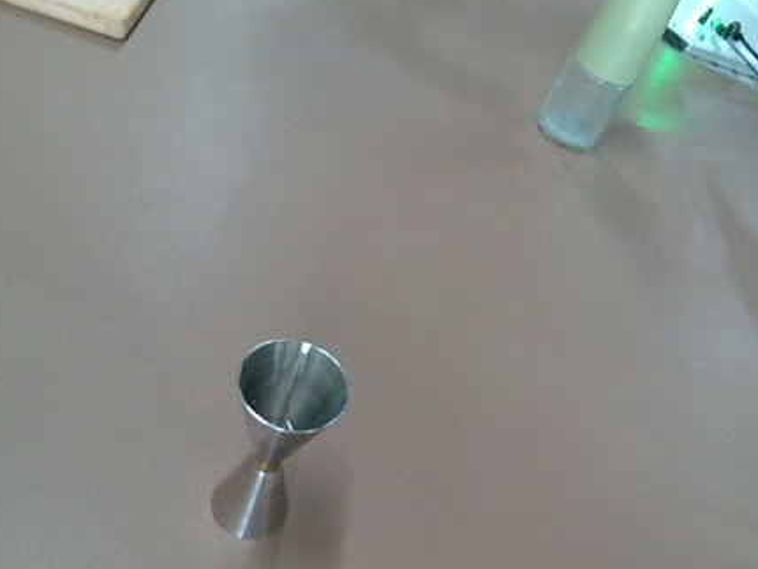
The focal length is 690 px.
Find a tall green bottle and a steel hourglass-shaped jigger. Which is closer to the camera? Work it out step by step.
Tall green bottle: at (626, 29), depth ≈ 65.7 cm
Steel hourglass-shaped jigger: at (284, 451), depth ≈ 29.7 cm
Depths: 29.7 < 65.7
Closer to the camera: steel hourglass-shaped jigger
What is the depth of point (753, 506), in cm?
50.3
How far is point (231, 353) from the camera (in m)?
0.424
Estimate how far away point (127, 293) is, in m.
0.425
